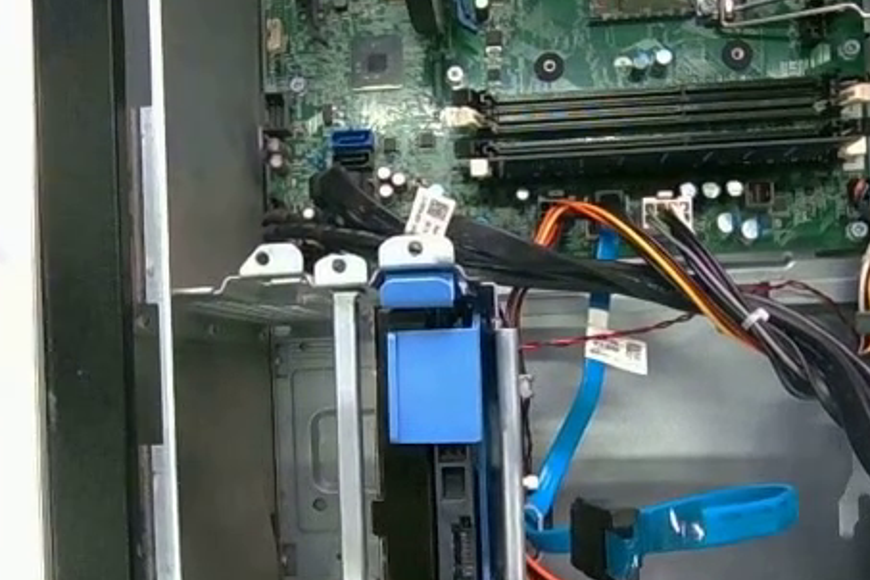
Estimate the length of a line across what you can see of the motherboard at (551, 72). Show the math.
Real span ≈ 24.5 cm
Endpoints: (265, 72), (867, 72)
Span in the image = 867 - 265 = 602 px
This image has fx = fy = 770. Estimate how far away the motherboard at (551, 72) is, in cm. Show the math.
Distance from the camera = focal length · real span / span in the image = 770 · 24.5 / 602 = 31.3 cm
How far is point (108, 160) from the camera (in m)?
0.166
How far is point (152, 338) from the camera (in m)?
0.172
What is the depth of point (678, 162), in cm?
29.6
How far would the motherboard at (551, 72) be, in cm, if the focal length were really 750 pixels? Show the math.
Distance from the camera = focal length · real span / span in the image = 750 · 24.5 / 602 = 30.5 cm
